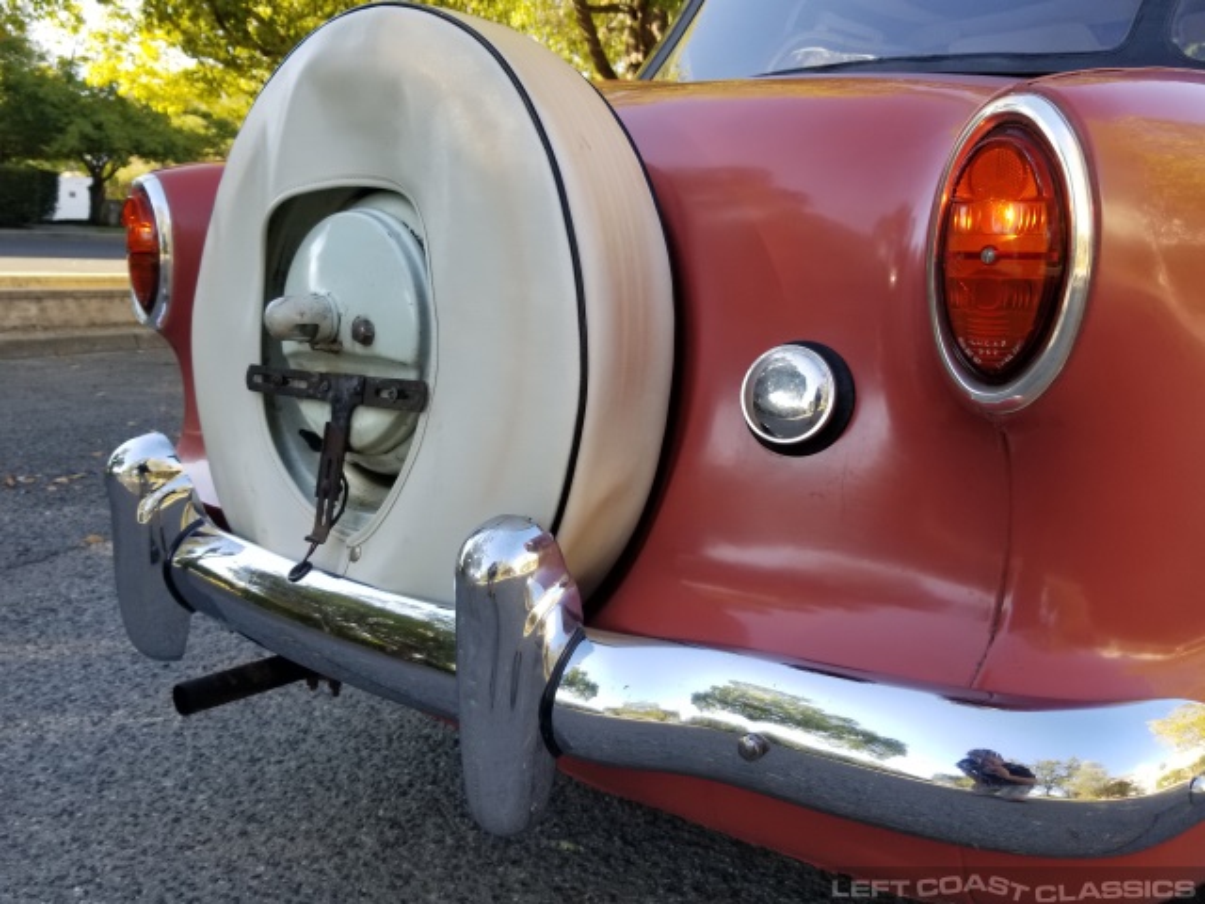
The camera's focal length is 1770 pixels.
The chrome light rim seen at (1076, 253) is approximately 10.4 cm in width.
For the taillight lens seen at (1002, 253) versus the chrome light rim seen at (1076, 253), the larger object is the chrome light rim.
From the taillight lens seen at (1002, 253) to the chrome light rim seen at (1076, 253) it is 5.1 cm.
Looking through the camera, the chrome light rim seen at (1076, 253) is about 111.1 cm away.
